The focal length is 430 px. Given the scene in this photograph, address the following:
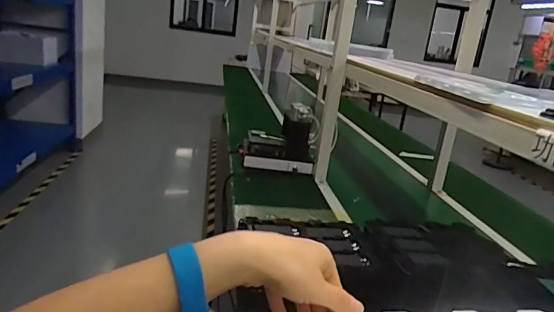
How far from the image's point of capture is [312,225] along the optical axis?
3.187 ft

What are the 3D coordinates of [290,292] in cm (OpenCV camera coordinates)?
(1.1, 10.7, 33.9)

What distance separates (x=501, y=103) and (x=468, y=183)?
3.107 ft

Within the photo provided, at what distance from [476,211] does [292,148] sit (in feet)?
2.184

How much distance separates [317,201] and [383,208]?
231 mm

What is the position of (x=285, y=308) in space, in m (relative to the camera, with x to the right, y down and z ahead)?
(0.008, 0.143, 0.405)

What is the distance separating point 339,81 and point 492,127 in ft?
2.497

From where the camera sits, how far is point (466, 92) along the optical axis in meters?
0.707

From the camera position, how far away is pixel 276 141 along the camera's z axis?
5.112 feet

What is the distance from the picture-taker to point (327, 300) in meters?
0.355

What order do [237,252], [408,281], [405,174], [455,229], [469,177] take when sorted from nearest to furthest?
1. [237,252]
2. [408,281]
3. [455,229]
4. [469,177]
5. [405,174]

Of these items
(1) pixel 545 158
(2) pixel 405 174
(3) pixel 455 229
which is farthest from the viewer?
(2) pixel 405 174

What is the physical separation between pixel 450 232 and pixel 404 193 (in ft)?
1.851

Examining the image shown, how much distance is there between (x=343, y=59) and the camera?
4.541ft

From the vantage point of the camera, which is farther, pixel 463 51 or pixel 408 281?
pixel 463 51

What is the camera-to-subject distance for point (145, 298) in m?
0.311

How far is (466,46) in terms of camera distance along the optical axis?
1.416 m

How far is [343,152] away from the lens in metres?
1.799

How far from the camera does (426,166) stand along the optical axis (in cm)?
189.2

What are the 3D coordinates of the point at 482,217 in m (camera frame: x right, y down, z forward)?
(0.693, 0.207, 1.450)

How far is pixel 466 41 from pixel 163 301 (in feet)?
4.582

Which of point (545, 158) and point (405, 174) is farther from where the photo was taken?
point (405, 174)

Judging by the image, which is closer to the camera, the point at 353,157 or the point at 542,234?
the point at 542,234
